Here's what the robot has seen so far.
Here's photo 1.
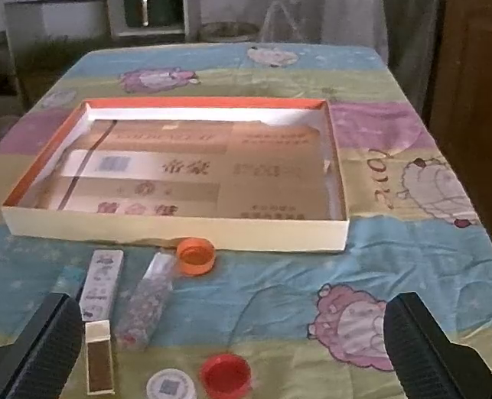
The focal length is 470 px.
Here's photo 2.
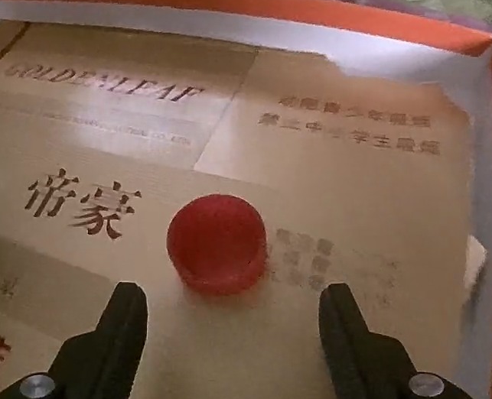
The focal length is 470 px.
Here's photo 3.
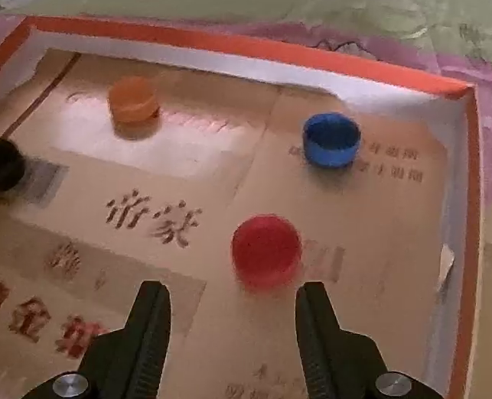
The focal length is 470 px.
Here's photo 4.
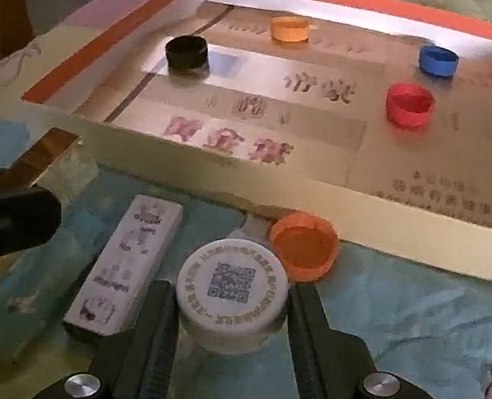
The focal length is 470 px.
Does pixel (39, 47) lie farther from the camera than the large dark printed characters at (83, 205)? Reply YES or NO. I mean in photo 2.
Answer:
YES
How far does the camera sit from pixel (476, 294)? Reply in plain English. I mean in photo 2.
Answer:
It's roughly 13.9 cm from the lens.
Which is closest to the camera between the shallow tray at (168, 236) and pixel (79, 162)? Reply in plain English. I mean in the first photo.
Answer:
It looks like the shallow tray at (168, 236) is nearer.
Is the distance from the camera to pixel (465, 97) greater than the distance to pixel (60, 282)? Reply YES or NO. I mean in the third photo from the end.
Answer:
YES
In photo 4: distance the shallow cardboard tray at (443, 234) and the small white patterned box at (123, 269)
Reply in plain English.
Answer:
About 13.8 cm.
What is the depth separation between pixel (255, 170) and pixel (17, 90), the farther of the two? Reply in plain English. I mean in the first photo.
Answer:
I'd say 152.1 cm.
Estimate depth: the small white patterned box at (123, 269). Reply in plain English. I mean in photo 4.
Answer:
19.7 cm or so.
